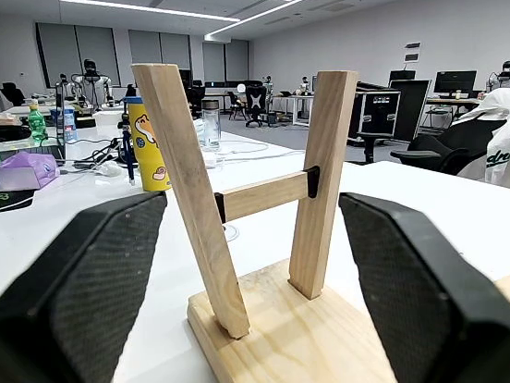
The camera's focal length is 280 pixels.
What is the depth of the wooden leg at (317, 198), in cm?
27.0
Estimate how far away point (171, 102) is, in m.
0.169
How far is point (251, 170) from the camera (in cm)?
77.4
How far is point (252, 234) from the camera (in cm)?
43.8
